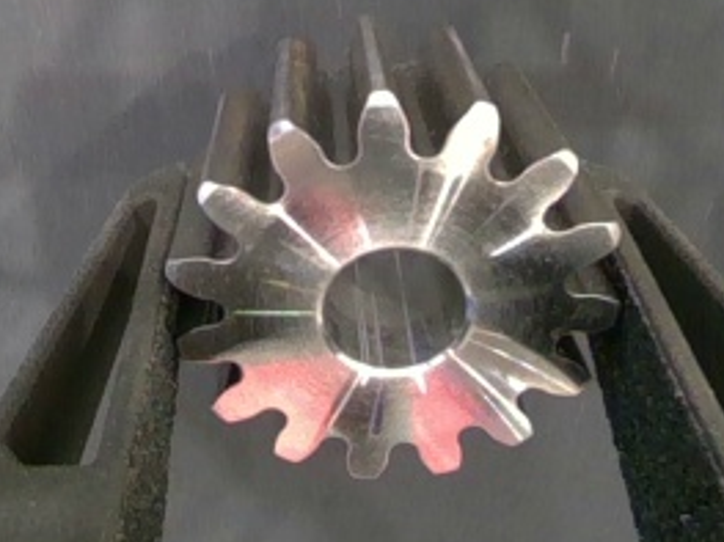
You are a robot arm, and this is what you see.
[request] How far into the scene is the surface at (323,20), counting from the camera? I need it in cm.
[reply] 15.1 cm
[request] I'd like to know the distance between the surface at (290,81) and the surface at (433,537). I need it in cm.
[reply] 15.1 cm
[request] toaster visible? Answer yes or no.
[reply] no
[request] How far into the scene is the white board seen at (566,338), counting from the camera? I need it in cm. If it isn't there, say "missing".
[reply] missing
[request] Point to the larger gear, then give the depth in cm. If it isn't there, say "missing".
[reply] (395,309), 10.3 cm
